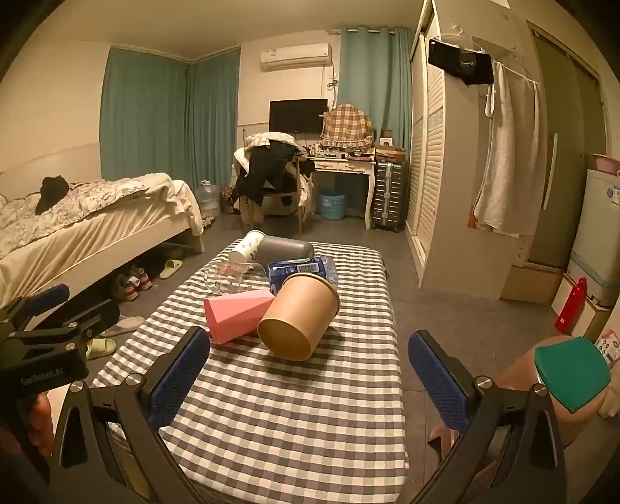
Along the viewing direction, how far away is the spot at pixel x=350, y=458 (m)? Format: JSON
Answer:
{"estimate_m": 0.17}
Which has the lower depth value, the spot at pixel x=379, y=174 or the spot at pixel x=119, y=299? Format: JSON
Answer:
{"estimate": "spot at pixel x=119, y=299"}
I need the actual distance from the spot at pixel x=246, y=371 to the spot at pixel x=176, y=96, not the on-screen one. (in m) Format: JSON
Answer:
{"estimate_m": 3.96}
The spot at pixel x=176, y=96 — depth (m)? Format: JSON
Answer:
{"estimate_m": 2.56}
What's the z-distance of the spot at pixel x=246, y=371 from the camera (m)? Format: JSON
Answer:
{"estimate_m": 0.27}
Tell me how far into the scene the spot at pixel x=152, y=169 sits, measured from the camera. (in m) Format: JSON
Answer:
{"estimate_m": 2.60}
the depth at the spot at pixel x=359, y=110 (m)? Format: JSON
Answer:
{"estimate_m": 2.34}
